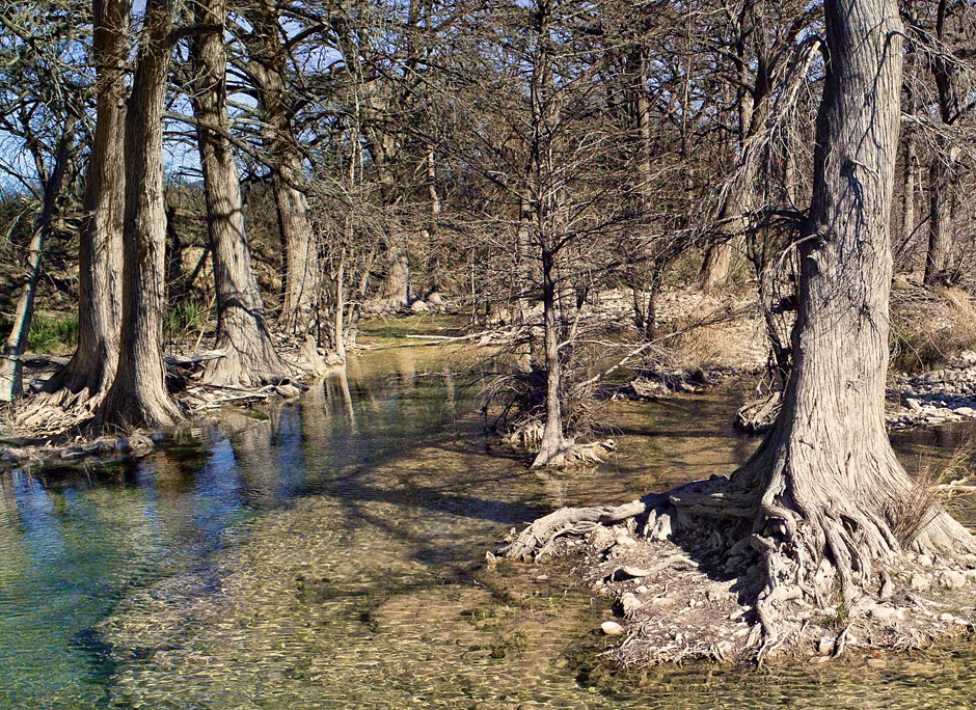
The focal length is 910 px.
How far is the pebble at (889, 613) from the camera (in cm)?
620.9
